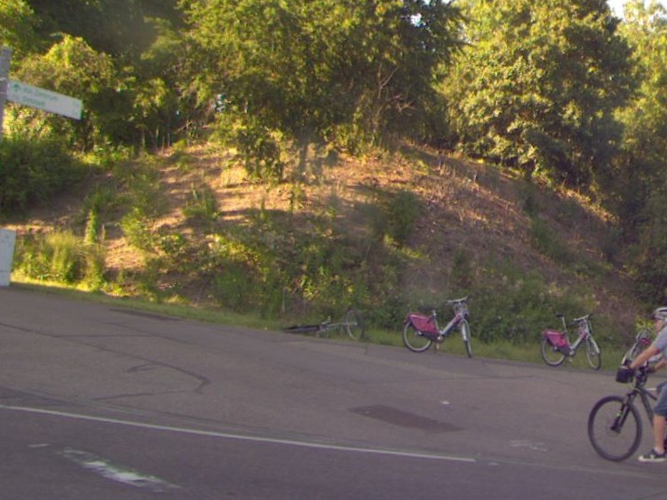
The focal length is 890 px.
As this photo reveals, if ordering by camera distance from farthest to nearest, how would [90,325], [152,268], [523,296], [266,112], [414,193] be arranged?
[414,193] > [266,112] > [152,268] > [523,296] > [90,325]

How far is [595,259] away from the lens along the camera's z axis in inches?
1184

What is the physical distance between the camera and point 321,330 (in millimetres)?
17742

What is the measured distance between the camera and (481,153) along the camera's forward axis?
37.3 meters

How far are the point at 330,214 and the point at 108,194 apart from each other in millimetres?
6337

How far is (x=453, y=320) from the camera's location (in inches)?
803

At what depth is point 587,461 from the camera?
905cm

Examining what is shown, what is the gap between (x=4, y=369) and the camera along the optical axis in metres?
11.1

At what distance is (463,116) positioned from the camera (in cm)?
3691

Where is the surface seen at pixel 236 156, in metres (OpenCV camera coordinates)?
(-2.87, -2.79, 29.60)

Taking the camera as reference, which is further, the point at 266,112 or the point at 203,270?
the point at 266,112

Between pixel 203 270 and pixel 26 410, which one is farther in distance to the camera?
pixel 203 270

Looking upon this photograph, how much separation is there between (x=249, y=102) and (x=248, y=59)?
1.08 meters

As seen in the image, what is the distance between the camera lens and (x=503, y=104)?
3288 cm

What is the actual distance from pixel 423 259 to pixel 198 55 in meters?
7.67

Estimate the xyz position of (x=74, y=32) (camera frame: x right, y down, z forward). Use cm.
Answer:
(-961, -801, 3787)

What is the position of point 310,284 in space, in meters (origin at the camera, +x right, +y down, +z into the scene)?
(-0.46, 0.77, 21.24)

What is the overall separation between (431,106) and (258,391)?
18662mm

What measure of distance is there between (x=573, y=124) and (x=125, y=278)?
16.8 meters

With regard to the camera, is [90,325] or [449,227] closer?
[90,325]

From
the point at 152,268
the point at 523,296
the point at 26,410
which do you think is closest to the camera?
the point at 26,410

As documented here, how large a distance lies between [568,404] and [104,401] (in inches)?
253

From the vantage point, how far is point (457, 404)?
11.6m
